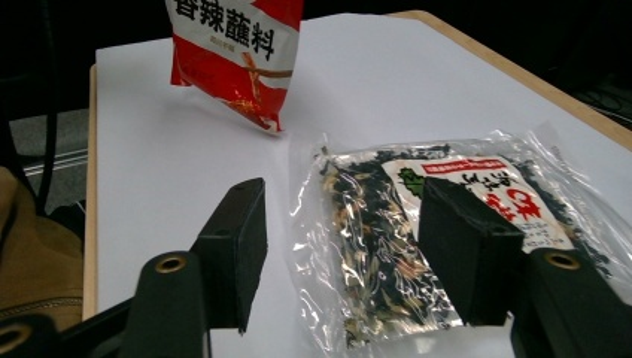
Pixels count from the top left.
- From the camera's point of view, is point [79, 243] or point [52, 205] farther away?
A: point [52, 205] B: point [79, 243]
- A
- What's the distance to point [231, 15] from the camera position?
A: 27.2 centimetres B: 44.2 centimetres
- A
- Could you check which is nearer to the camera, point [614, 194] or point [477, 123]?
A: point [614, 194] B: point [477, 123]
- A
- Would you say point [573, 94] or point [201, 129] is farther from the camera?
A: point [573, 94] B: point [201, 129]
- A
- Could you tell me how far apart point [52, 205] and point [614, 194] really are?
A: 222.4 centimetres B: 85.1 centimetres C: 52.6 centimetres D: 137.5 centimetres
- D
